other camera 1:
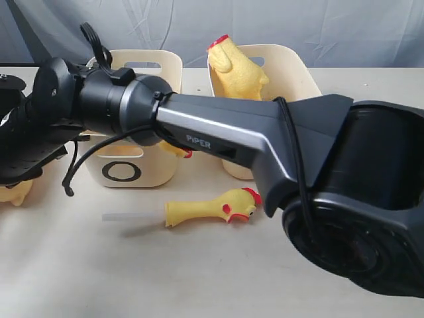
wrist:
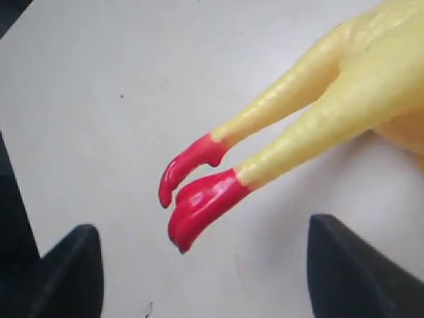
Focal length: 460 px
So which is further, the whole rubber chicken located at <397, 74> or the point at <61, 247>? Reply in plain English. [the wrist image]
The more distant is the whole rubber chicken located at <397, 74>.
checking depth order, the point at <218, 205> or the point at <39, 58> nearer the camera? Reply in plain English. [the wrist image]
the point at <218, 205>
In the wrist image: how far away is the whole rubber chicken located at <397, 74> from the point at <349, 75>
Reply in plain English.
It comes to 1.7 cm.
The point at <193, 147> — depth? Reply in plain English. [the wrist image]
Its depth is about 22.8 cm.
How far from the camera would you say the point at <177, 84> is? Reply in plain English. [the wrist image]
Depth: 33.9 cm.
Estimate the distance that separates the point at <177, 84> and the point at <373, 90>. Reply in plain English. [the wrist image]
Roughly 19.8 cm.
